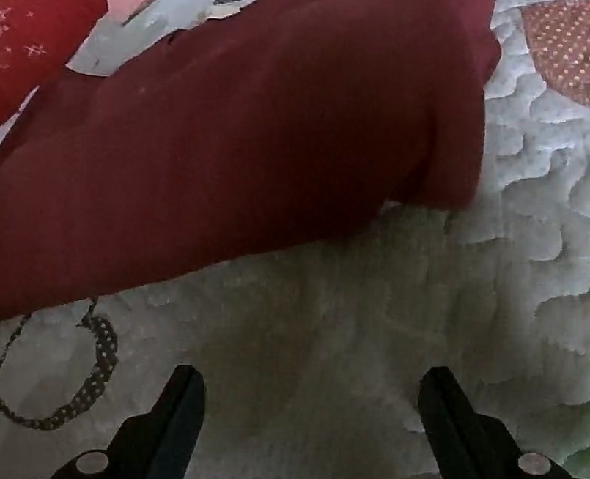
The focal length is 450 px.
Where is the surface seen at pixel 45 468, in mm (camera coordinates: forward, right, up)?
(171, -121, -108)

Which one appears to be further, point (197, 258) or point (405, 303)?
point (197, 258)

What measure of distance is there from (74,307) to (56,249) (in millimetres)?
33

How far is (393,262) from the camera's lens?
0.151 m

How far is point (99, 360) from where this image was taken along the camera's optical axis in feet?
0.626

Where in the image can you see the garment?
[232, 132]

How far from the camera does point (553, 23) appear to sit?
179 millimetres

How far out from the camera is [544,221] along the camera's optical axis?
0.132 meters

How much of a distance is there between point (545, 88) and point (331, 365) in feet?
0.468

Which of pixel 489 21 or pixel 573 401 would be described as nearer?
pixel 573 401

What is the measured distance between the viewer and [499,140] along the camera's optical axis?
0.520 ft

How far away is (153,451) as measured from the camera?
0.078 meters

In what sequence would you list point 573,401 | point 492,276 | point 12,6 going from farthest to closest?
point 12,6 > point 492,276 > point 573,401

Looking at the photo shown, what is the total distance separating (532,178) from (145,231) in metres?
0.159

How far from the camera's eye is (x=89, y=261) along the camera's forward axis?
8.11 inches

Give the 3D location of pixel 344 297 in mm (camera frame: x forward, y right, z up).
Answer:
(152, 17, -20)

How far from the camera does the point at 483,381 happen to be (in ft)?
0.377

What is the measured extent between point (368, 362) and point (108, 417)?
11.5 centimetres
